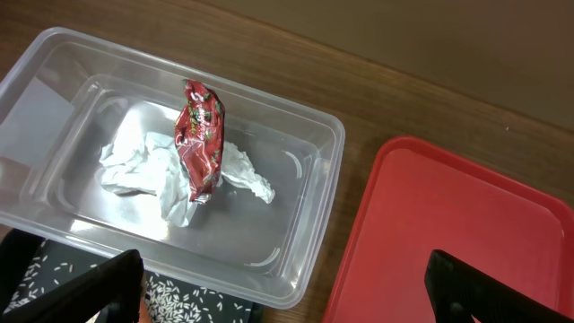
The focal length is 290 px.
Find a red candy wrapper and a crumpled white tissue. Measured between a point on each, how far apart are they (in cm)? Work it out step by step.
Red candy wrapper: at (199, 139), depth ~ 31.3 cm
Crumpled white tissue: at (147, 170), depth ~ 33.0 cm
Offset across the image ~ 7.3 cm
Depth offset = 33.0 - 31.3 = 1.7 cm
Distance = sqrt(offset across the image**2 + depth offset**2) = sqrt(7.3**2 + 1.7**2) = 7.5 cm
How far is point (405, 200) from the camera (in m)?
0.38
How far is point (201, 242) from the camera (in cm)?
33.8
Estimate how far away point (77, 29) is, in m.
0.40
